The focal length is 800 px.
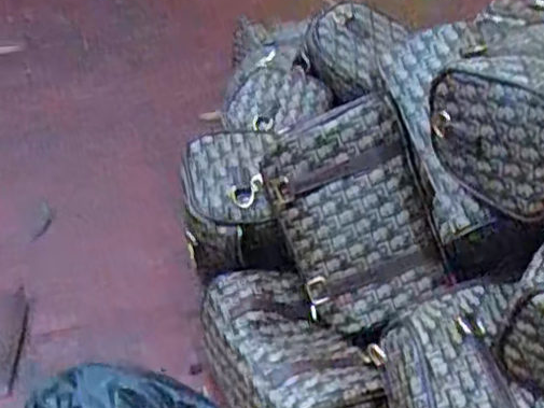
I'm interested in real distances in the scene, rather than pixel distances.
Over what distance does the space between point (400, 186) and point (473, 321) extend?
0.148 m

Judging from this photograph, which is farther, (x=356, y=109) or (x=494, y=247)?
(x=356, y=109)

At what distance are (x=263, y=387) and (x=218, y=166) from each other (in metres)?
0.239

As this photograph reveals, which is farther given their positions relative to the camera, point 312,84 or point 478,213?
point 312,84

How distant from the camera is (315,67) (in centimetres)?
100.1

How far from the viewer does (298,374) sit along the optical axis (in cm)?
73.2

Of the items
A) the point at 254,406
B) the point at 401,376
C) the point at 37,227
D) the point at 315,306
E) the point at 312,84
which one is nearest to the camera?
the point at 401,376

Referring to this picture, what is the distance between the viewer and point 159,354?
0.960 meters

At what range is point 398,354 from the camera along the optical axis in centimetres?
66.3

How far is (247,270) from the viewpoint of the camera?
0.853 metres

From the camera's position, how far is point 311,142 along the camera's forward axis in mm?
772

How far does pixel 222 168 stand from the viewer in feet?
2.791

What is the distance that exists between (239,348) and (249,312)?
54 millimetres

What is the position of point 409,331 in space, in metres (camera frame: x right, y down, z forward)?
(0.112, 0.102, 0.649)

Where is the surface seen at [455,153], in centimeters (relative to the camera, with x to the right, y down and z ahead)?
(15.8, -4.4, 68.7)

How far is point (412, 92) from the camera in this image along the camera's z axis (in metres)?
0.771

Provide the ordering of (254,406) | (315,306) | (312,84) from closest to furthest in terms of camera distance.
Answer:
(254,406) < (315,306) < (312,84)

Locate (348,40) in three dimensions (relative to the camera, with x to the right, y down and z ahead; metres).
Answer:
(0.095, -0.203, 0.983)

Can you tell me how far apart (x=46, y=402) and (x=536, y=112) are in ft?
1.634

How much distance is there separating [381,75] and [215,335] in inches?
12.31

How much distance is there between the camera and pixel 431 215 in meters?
0.744

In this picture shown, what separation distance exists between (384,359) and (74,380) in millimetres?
293

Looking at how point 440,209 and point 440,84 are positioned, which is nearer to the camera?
point 440,84
